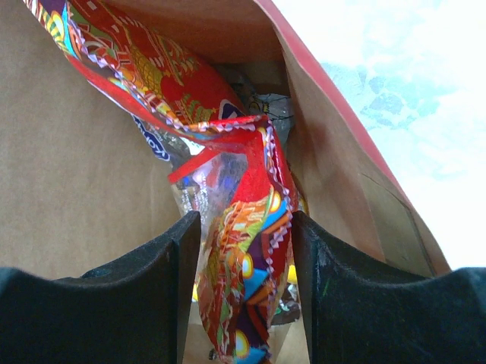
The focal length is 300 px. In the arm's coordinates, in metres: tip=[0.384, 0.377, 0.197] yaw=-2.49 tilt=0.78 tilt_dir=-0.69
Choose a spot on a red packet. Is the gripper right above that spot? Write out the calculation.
Red packet: at (250, 190)
Going straight down, the gripper lands at: (245, 217)
Gap right in the picture ≈ 0.006 m
Gap up in the picture ≈ 0.017 m
Picture right, in the arm's axes = (cos(yaw), sin(yaw)) = (cos(-2.49), sin(-2.49)) = (-0.795, -0.606)
Picture up, in the arm's axes = (-sin(yaw), cos(yaw)) = (0.606, -0.795)
Move = gap right × picture right + gap up × picture up = 0.006 × (-0.795, -0.606) + 0.017 × (0.606, -0.795) = (0.006, -0.017) m
Target = tip + move = (0.384, 0.377) + (0.006, -0.017) = (0.390, 0.360) m
Length of the move = √(0.006² + (-0.017)²) = 0.018 m
Lined up (within 0.02 m)? 0.018 < 0.02, so yes
